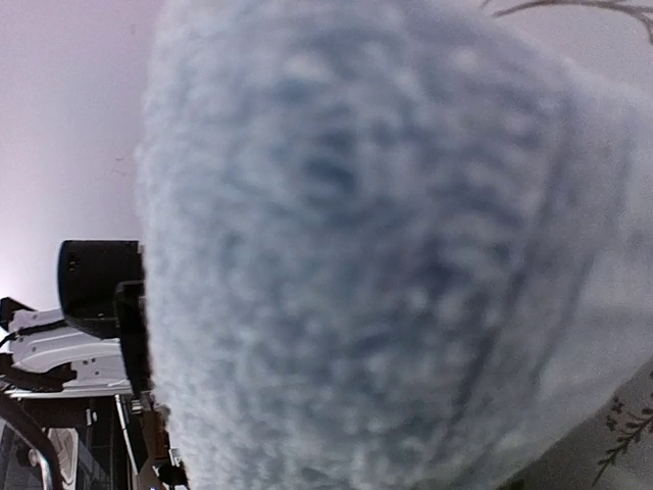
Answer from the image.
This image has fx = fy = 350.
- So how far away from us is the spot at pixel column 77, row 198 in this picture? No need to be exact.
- 56 cm
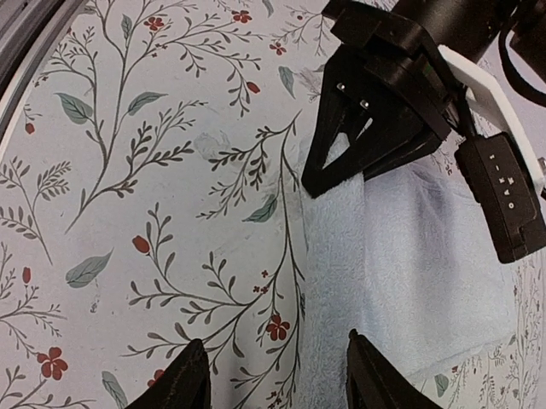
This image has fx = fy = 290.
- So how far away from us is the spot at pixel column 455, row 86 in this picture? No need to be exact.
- 12 cm
